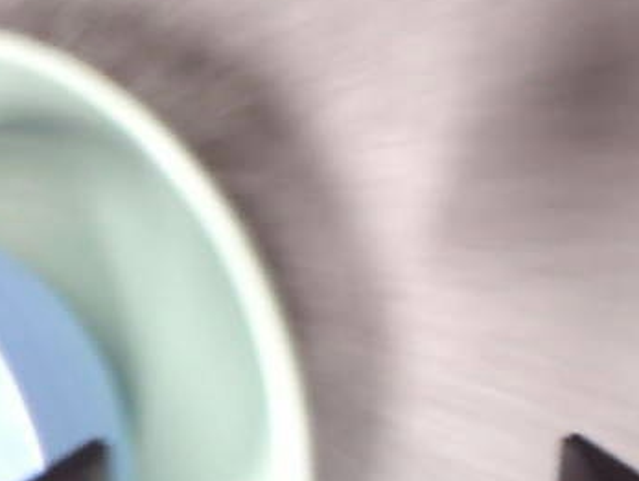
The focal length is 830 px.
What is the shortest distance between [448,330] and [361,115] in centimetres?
5.5

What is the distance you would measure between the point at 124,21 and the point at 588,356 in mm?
144

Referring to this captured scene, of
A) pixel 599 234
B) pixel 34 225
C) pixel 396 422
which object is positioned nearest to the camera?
pixel 599 234

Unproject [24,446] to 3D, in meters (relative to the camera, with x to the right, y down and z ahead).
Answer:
(-0.081, 0.057, 0.230)

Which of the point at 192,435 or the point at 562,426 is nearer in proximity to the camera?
the point at 562,426

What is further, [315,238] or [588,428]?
[315,238]

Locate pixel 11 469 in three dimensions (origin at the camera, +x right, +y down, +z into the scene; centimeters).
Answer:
(-8.6, 6.4, 23.2)

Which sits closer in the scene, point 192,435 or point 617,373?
point 617,373

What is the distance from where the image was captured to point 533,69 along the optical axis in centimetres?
18.3

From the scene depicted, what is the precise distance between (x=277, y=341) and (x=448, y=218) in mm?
49

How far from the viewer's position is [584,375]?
18.4 centimetres

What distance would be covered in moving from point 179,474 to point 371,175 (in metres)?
0.091

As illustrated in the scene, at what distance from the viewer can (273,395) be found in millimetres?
198

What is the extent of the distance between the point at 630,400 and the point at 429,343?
0.046m

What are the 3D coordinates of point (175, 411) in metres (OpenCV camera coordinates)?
(-0.036, 0.043, 0.209)

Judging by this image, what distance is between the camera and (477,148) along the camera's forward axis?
0.619 feet

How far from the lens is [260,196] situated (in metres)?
0.210

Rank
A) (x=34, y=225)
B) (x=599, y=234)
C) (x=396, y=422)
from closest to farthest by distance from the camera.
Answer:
(x=599, y=234) → (x=396, y=422) → (x=34, y=225)

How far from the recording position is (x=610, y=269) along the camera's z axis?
0.180 metres

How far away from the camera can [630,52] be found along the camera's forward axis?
17.5 cm

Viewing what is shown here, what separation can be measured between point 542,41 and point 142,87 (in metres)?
0.102

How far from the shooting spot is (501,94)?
18.6 cm

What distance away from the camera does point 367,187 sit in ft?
0.652
